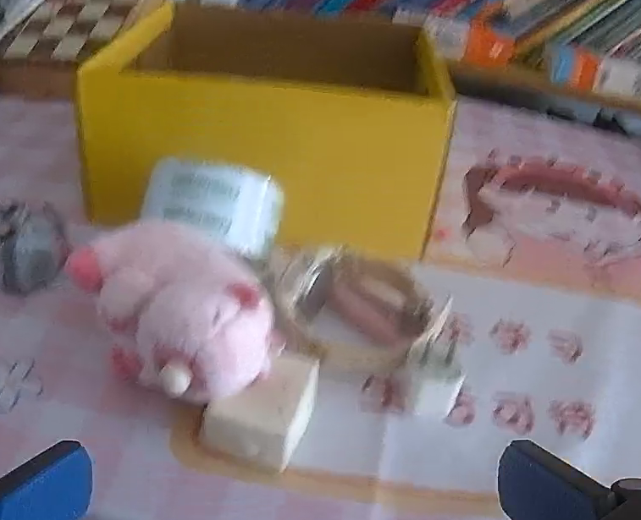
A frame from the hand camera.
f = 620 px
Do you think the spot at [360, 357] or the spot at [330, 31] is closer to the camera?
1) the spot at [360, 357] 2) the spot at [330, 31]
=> 1) the spot at [360, 357]
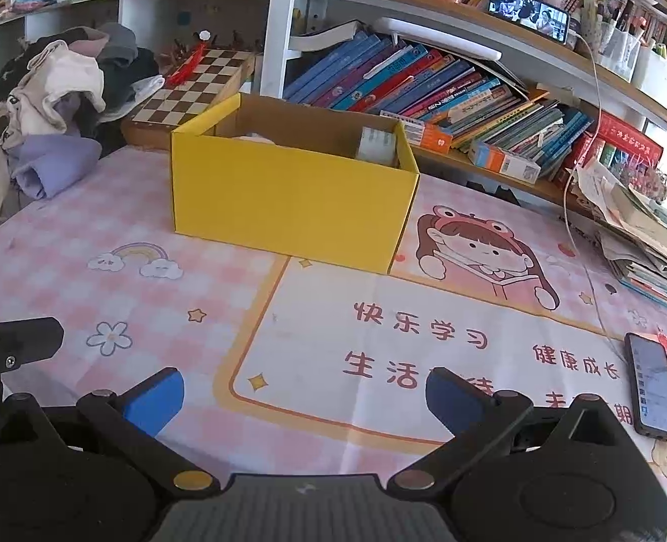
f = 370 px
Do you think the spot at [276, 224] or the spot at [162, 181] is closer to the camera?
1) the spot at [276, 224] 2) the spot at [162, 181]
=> 1) the spot at [276, 224]
